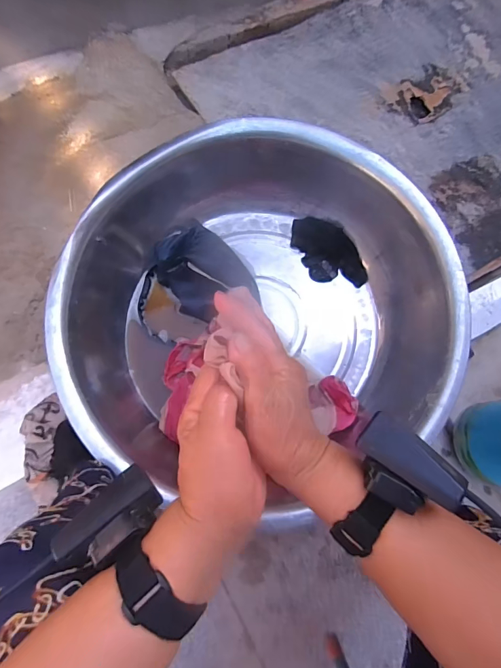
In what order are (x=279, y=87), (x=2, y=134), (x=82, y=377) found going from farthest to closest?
1. (x=279, y=87)
2. (x=2, y=134)
3. (x=82, y=377)

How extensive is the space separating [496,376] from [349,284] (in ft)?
1.12

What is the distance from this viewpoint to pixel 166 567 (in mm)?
227

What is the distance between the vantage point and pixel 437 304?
64.3 cm

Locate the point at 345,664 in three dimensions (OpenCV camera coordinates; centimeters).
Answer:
(15.4, 53.5, 61.6)

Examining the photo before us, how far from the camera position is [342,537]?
269 mm

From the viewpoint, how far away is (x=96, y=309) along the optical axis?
666 mm

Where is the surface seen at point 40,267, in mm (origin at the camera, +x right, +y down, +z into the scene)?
(-441, -139, 799)

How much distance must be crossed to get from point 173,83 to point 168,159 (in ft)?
1.65

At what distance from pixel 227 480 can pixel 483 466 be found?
28.17 inches

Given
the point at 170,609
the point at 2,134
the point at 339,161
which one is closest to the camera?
the point at 170,609

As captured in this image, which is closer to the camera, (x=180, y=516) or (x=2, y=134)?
(x=180, y=516)

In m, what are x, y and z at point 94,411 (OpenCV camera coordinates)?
(-0.243, 0.121, 0.592)

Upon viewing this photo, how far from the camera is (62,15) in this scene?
2.955 feet

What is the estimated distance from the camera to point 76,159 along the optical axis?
0.85 meters

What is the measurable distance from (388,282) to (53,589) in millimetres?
689

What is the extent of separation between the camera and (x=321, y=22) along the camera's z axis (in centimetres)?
106.4

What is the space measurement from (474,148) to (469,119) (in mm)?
96

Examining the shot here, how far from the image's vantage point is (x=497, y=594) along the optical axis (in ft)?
0.73

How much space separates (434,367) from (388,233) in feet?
0.85

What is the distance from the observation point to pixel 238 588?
65.9cm

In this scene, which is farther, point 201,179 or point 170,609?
point 201,179
